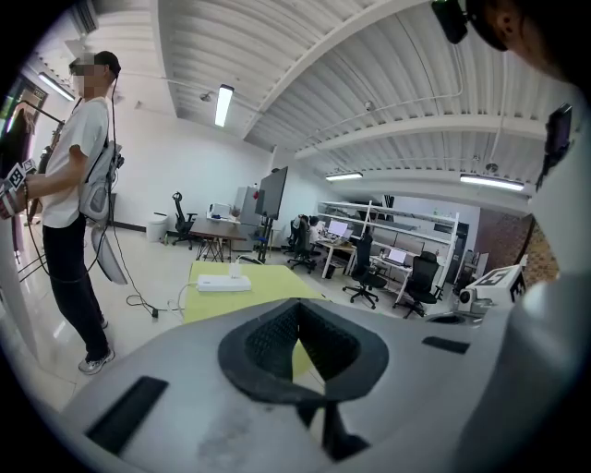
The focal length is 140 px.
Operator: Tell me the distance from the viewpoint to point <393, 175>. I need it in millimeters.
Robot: 2845 mm
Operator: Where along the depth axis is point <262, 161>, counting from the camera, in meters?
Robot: 3.405 m
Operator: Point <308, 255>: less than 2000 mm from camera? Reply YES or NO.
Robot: NO
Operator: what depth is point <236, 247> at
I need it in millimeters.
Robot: 2977 mm
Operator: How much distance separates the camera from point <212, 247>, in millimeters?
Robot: 2786 mm
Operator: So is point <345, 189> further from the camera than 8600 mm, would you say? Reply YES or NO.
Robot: NO
